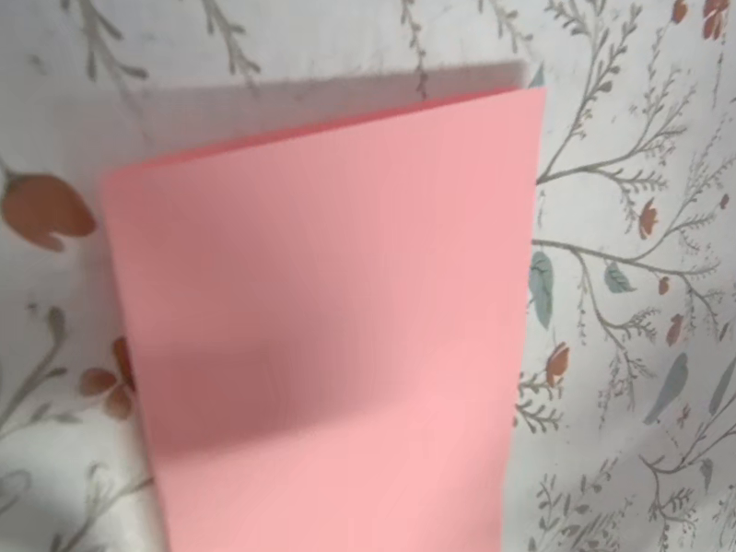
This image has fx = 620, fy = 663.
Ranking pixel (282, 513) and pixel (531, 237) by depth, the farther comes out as pixel (531, 237).
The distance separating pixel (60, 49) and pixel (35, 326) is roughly 3.4 cm.
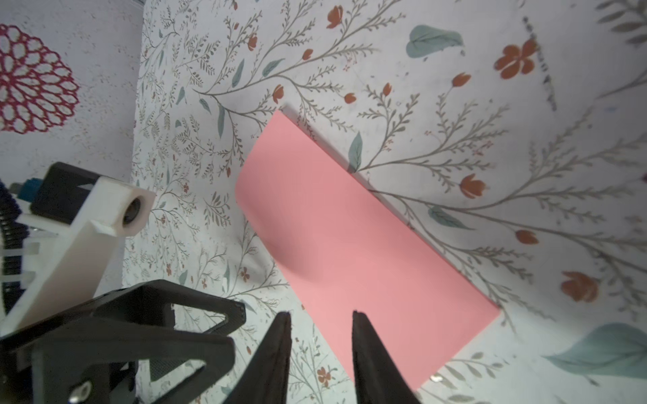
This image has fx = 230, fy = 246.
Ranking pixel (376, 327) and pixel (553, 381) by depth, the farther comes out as pixel (376, 327).
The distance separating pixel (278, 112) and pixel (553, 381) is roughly 23.0 cm.
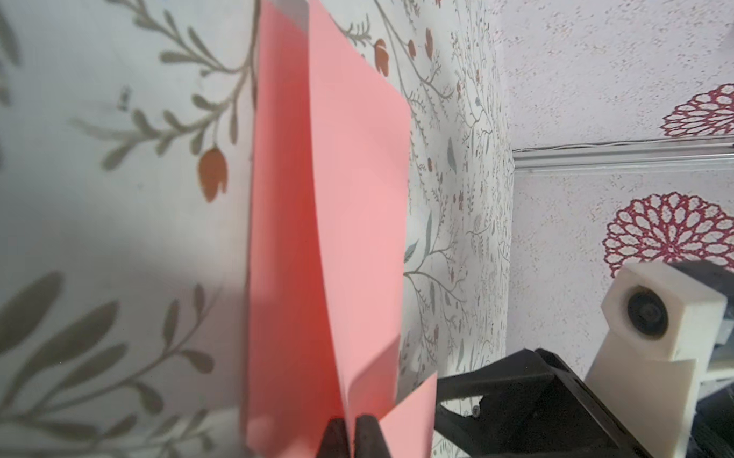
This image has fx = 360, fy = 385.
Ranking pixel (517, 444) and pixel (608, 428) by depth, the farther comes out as pixel (517, 444).
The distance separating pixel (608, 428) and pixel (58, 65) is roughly 22.4 cm.
